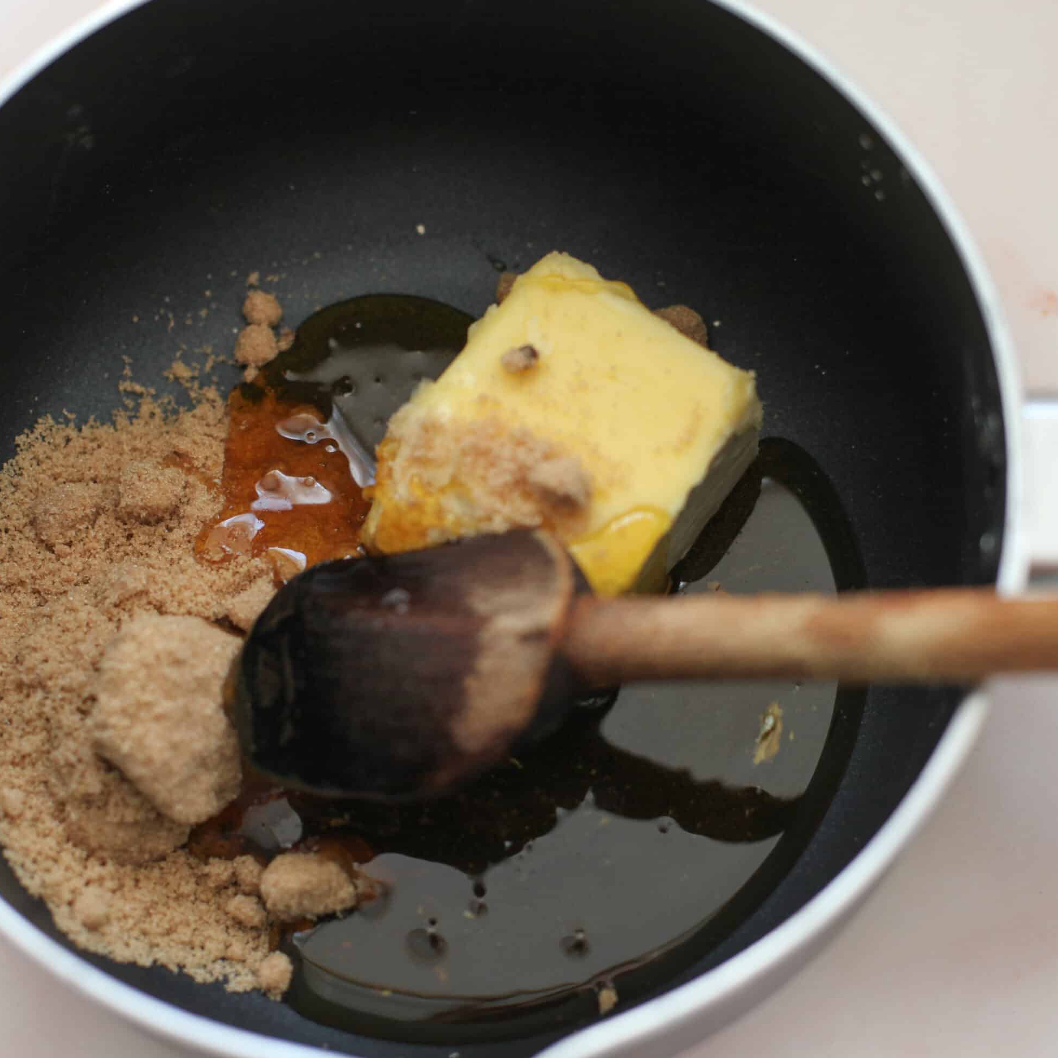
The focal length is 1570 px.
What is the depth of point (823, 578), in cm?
27.5
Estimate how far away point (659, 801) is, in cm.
26.3
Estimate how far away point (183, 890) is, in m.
0.253
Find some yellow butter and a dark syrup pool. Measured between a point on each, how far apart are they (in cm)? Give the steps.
Yellow butter: at (570, 433), depth ≈ 25.1 cm
Dark syrup pool: at (585, 794), depth ≈ 26.3 cm
Offset in the image plane ≈ 6.0 cm
Depth offset = 26.3 - 25.1 = 1.2 cm
Straight-line distance = √(offset in the image plane² + depth offset²) = √(6.0² + 1.2²) = 6.1 cm
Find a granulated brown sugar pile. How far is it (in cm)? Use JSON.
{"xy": [148, 668], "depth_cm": 24.3}
